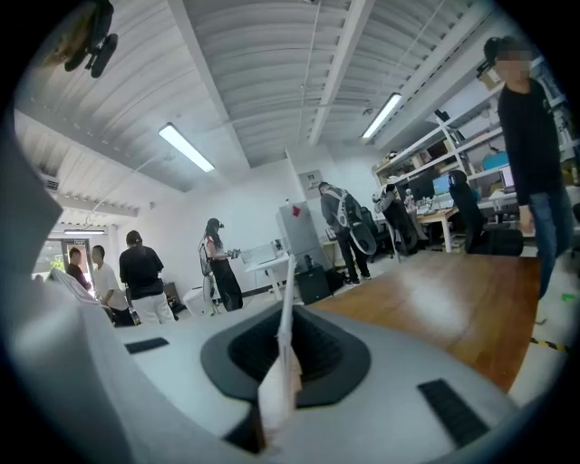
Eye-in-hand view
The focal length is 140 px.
1. Compared to the spot at x=289, y=104, how much farther from the lens is the spot at x=314, y=157?
1: 0.35 m
2: 1.10 m
3: 0.62 m
4: 1.94 m
2
2. Camera distance of the spot at x=410, y=227?
1: 2.02 m
2: 1.28 m
3: 0.81 m
4: 0.51 m
2
3. How much extra distance from the camera does the spot at x=244, y=177 have compared with the spot at x=401, y=308?
1: 1.24 m
2: 2.52 m
2
4. In the actual world, the spot at x=401, y=308 is how far from the spot at x=323, y=225?
1: 2.37 m
2: 1.59 m
1
5. what is distance of the spot at x=323, y=225 to the camera
1: 0.53 m
2: 2.64 m
3: 0.91 m
4: 1.55 m
2
6. camera to the spot at x=169, y=164 distance pls
1: 3.97 m
2: 1.90 m
2
